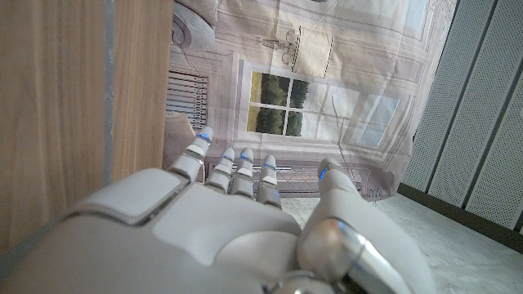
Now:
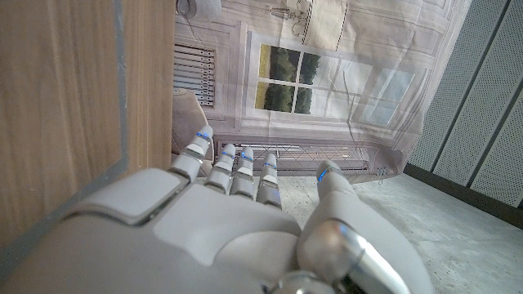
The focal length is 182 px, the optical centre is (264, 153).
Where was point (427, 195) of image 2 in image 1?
[423, 217]
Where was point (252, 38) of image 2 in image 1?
[244, 66]
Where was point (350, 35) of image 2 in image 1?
[337, 64]
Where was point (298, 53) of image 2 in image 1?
[288, 80]
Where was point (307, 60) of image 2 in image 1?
[297, 86]
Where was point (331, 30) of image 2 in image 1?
[318, 59]
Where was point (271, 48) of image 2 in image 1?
[262, 75]
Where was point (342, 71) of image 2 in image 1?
[331, 96]
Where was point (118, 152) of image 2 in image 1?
[99, 178]
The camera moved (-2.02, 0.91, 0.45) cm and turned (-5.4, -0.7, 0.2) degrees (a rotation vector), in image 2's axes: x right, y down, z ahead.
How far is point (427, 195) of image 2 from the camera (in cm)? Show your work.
In image 1: (423, 217)
Lens distortion: small
Without the rotation = (423, 217) rotated by (5.4, 0.7, -0.2) degrees = (423, 198)
Shift in x = 423 - 427 = -4 px, too small to triangulate
Depth by eye ≈ 103.4 cm
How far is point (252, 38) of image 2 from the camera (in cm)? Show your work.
In image 1: (244, 66)
Lens distortion: small, but non-square pixels can throw off triangulation
Depth by eye ≈ 48.8 cm
